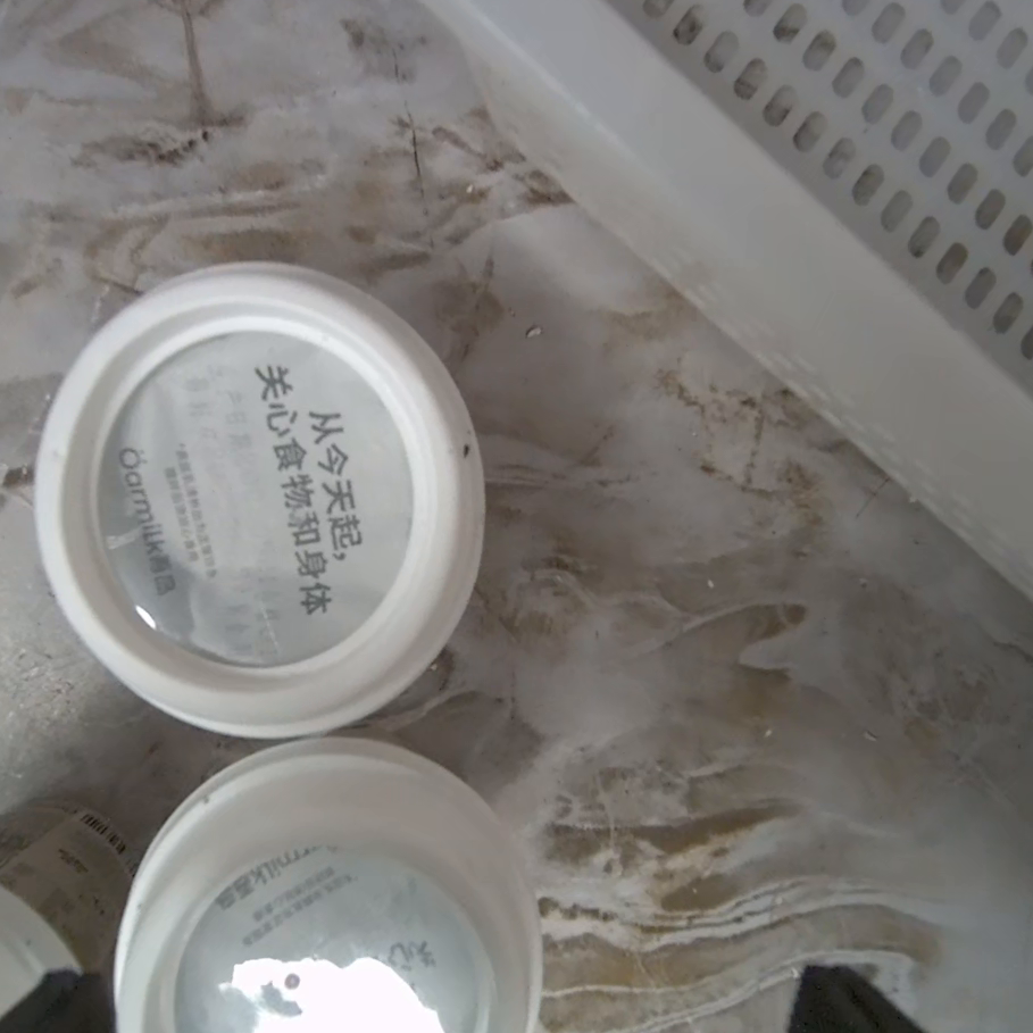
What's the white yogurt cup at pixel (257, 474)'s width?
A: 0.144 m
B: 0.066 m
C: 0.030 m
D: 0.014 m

B: 0.066 m

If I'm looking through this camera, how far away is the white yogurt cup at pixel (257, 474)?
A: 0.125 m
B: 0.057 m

A: 0.125 m

